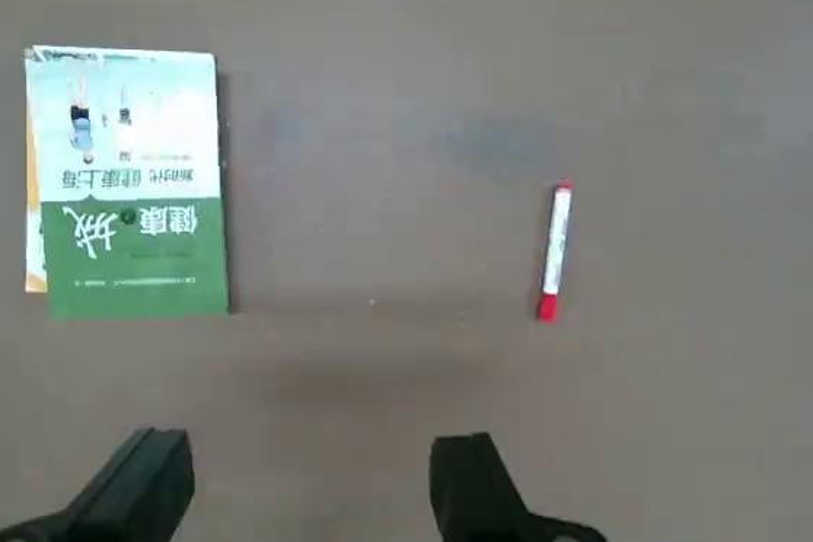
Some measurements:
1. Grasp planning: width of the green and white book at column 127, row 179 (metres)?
0.179 m
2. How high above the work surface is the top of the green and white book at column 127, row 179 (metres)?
0.029 m
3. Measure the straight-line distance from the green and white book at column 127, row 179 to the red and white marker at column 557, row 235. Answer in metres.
0.429 m
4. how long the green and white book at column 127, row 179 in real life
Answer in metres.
0.256 m
